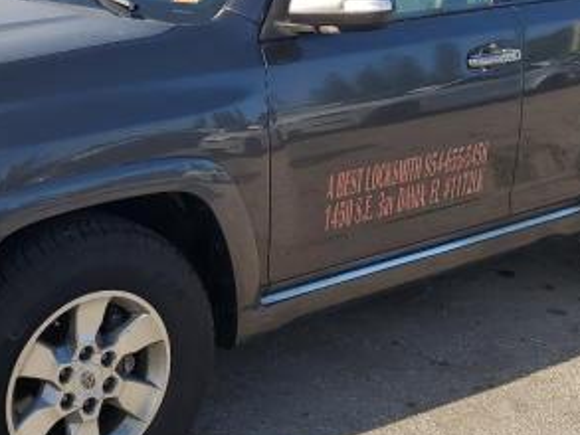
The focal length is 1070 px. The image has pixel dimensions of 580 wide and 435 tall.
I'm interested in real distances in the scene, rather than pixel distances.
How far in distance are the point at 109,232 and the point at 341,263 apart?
35.8 inches

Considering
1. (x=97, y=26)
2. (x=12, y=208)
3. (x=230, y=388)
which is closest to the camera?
(x=12, y=208)

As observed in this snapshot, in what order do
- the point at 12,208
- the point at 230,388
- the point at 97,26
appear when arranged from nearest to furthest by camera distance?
the point at 12,208 → the point at 97,26 → the point at 230,388

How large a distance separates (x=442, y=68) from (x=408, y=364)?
112cm

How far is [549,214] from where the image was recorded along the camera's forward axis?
163 inches

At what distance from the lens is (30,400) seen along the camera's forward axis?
274 centimetres

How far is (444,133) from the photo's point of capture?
139 inches

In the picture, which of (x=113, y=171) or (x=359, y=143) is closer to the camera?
(x=113, y=171)

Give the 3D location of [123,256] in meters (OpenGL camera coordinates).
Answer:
(-0.42, -0.10, -2.72)

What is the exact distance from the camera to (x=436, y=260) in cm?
366

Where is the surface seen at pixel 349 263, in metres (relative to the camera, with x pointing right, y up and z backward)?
(0.18, -0.14, -3.40)

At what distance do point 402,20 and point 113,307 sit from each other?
1342mm

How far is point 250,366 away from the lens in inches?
152

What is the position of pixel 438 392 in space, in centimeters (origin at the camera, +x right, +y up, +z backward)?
(50, -59, -377)

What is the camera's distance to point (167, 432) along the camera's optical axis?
2.99 m

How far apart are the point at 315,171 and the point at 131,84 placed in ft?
2.22

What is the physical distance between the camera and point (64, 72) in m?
2.62

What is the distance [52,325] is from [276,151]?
792 mm

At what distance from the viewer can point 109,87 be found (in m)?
2.68

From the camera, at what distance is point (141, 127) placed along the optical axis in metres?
2.70

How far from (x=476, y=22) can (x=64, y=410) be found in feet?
6.16

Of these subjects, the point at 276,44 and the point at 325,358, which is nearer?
the point at 276,44
